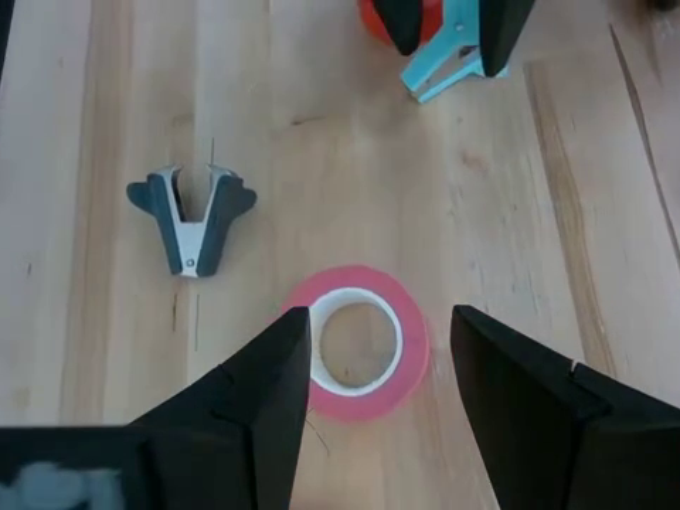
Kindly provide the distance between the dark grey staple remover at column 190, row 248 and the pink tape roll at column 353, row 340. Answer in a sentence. Going straight from the dark grey staple remover at column 190, row 248 to the pink tape roll at column 353, row 340 covers 8.9 cm.
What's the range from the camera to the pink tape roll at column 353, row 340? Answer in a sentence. The z-distance from the camera to the pink tape roll at column 353, row 340 is 20.8 cm.
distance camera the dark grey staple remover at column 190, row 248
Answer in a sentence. The dark grey staple remover at column 190, row 248 sits 22.3 cm from the camera.
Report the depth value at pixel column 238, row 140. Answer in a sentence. Pixel column 238, row 140 sits 25.1 cm from the camera.
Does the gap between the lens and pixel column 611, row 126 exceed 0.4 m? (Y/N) N
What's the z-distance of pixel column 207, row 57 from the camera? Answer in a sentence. From the lens, pixel column 207, row 57 is about 27.2 cm away.
